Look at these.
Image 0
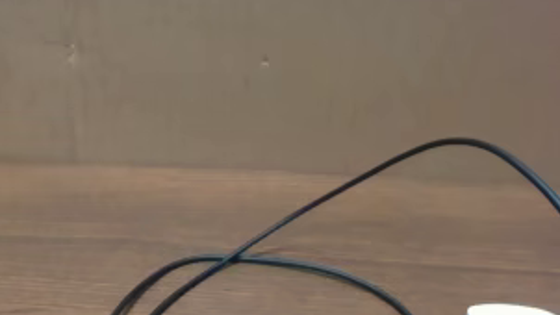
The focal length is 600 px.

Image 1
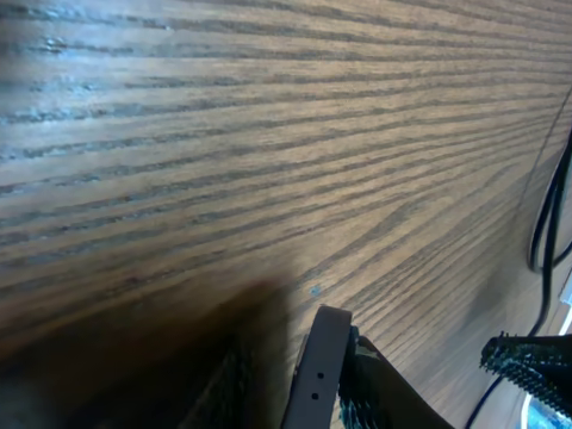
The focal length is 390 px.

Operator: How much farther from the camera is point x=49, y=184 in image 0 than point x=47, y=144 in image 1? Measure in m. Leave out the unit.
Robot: 0.516
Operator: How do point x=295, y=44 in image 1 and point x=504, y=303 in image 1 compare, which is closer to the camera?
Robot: point x=295, y=44 in image 1
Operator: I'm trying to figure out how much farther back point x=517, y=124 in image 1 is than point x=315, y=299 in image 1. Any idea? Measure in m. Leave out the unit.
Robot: 0.048
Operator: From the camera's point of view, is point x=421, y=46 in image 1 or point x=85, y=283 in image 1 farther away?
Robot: point x=421, y=46 in image 1
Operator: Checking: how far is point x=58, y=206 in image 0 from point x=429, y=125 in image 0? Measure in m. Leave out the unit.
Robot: 0.372
